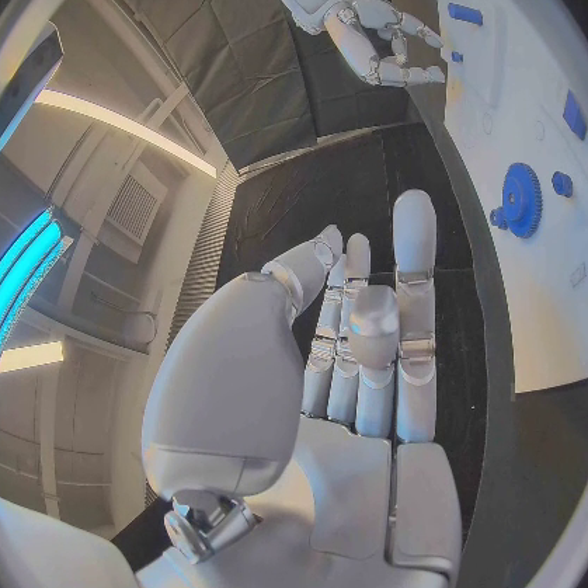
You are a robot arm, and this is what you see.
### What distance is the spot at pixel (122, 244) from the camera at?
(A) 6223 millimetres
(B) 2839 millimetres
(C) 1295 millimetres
(C) 1295 millimetres

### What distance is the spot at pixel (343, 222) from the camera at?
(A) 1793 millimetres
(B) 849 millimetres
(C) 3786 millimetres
(B) 849 millimetres

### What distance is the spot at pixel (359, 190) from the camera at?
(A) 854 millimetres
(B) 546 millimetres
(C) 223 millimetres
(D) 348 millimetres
(A) 854 millimetres

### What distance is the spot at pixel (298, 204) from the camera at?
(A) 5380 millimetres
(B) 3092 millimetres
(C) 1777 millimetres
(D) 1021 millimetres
(D) 1021 millimetres

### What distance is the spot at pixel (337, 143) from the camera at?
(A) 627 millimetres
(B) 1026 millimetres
(B) 1026 millimetres

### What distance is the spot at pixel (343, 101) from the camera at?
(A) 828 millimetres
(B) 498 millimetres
(A) 828 millimetres

